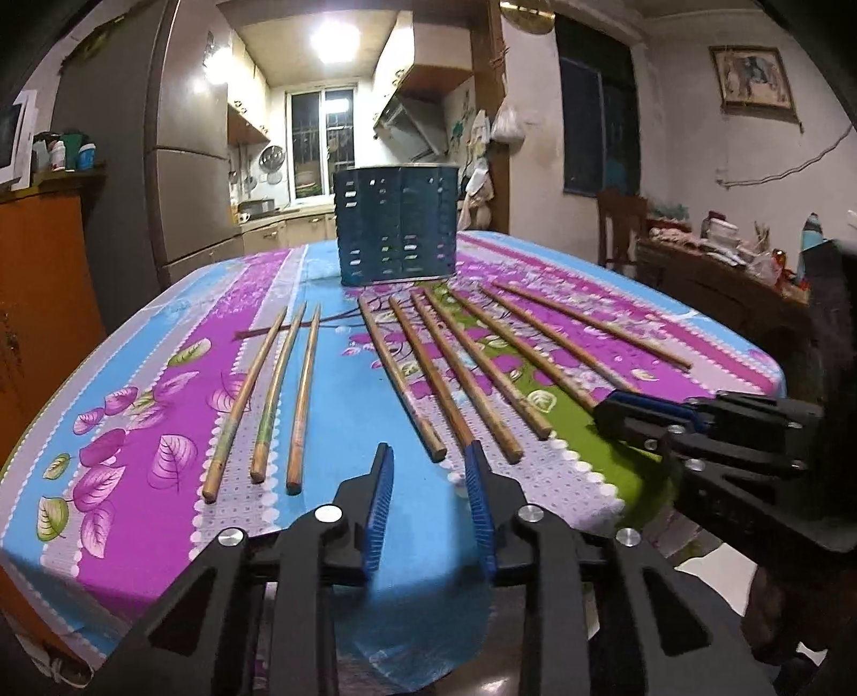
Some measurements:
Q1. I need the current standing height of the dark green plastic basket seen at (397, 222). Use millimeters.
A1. 129 millimeters

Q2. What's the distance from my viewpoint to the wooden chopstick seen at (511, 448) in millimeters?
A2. 139 millimeters

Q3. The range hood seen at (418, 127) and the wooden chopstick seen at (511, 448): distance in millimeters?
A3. 2506 millimeters

